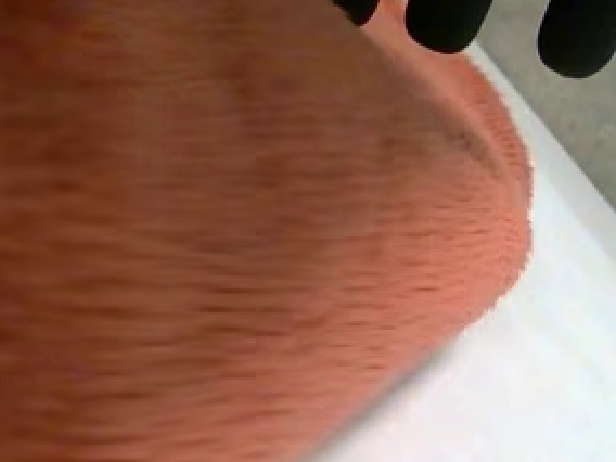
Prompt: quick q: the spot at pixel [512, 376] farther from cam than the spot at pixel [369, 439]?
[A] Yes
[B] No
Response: A

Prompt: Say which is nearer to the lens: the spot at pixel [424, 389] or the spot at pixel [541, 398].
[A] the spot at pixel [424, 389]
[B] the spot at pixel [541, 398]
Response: A

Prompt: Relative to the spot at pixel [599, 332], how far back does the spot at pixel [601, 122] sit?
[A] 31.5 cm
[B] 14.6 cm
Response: A

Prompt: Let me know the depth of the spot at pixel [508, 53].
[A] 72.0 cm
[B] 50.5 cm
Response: A

